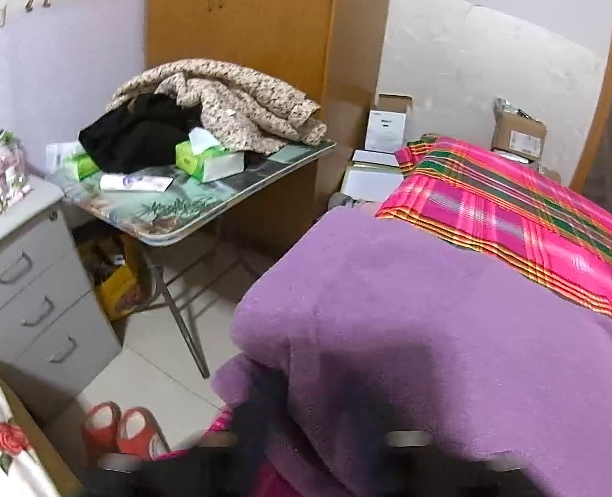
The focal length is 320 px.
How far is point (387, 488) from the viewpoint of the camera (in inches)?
2.28

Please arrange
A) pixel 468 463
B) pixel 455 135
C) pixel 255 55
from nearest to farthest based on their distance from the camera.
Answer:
pixel 468 463
pixel 255 55
pixel 455 135

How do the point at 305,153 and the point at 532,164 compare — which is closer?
the point at 305,153

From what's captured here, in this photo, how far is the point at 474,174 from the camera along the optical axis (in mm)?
405

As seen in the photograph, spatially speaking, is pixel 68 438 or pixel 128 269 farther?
pixel 128 269

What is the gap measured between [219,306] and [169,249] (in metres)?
0.38

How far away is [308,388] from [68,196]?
0.71m

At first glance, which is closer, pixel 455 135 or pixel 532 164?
pixel 532 164

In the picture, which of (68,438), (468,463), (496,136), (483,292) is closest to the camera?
(468,463)

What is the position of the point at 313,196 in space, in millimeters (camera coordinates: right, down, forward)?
(24, -176, 1084)

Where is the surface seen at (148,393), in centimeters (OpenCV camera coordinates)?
(-46.7, 40.6, 79.2)

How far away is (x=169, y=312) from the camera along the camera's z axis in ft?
3.41

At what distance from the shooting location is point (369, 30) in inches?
39.01

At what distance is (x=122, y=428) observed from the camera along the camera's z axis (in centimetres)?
66.3

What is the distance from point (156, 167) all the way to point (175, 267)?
0.62 meters

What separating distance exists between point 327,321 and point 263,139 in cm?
69.4

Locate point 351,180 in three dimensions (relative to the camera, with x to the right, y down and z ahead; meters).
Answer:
(0.179, -0.276, 1.265)

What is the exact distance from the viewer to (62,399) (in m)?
0.68

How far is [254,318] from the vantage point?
0.14 meters

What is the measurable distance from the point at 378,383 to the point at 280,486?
0.06m

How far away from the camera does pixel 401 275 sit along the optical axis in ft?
0.55

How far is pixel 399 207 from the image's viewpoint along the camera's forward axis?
0.29 meters

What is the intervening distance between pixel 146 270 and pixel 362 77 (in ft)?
3.56
